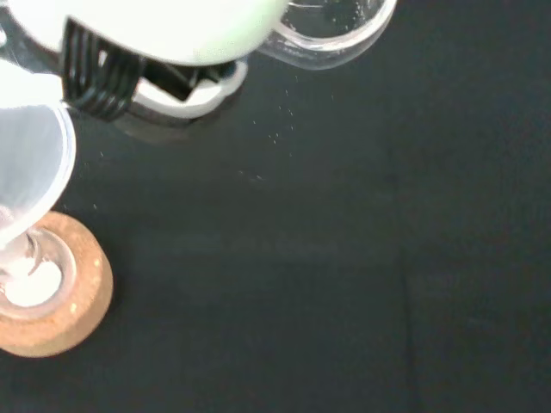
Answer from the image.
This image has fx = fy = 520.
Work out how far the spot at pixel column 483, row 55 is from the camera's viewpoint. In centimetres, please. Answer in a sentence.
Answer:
The depth of the spot at pixel column 483, row 55 is 43.6 cm.
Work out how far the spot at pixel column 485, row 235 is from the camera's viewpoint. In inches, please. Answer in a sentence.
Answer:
From where the picture was taken, the spot at pixel column 485, row 235 is about 14.4 in away.
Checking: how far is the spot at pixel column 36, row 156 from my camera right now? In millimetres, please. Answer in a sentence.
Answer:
The z-distance from the camera to the spot at pixel column 36, row 156 is 214 mm.
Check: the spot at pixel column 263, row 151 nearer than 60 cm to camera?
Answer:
Yes
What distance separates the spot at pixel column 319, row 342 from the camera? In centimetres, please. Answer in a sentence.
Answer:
The distance between the lens and the spot at pixel column 319, row 342 is 32.5 cm.
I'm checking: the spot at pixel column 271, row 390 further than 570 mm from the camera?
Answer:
No
